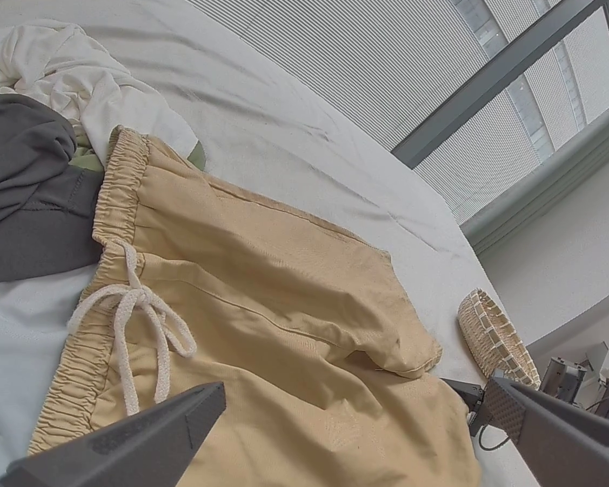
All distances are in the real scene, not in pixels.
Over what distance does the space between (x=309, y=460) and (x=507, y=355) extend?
1.387 feet

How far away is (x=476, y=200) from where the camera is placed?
1607mm

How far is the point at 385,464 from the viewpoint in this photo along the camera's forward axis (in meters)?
0.226

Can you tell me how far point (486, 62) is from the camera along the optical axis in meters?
1.081

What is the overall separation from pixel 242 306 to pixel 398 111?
1.376m

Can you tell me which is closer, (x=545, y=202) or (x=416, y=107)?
(x=416, y=107)

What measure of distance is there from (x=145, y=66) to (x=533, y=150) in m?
1.949

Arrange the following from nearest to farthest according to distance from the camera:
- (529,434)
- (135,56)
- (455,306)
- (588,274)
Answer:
(529,434) → (135,56) → (455,306) → (588,274)

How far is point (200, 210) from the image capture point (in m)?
0.208

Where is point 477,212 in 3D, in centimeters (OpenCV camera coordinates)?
(115.4, -21.4, 163.8)

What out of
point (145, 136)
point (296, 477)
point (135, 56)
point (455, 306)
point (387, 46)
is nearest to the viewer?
point (296, 477)

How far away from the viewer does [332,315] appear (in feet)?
0.907

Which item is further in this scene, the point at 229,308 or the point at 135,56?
the point at 135,56

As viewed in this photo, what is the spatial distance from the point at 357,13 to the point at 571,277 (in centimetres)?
202.7

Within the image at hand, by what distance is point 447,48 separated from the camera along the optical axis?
41.07 inches

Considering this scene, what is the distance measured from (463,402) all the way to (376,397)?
0.576 feet

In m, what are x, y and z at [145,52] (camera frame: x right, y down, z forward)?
(-0.291, -0.330, 0.408)

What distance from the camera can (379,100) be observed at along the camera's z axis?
1.237 metres

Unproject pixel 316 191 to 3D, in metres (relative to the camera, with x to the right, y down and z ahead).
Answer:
(0.022, -0.095, 0.502)

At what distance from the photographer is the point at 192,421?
2.95 inches

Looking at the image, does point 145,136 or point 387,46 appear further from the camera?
point 387,46

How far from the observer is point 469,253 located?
1132mm

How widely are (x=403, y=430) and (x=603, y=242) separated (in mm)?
2071
